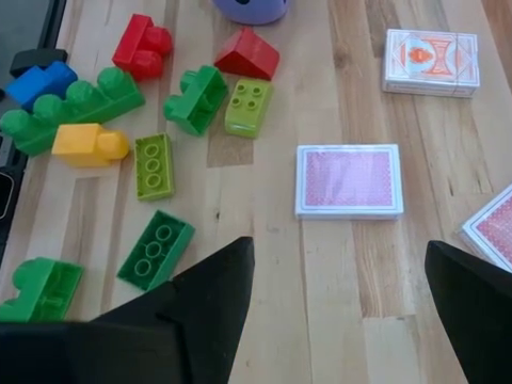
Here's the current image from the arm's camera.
The bricks are at a depth of 11.6 in.
The real width of one of the bricks is roughly 1.5 in.
In the real world, the longest dimension of one of the bricks is about 2.5 in.
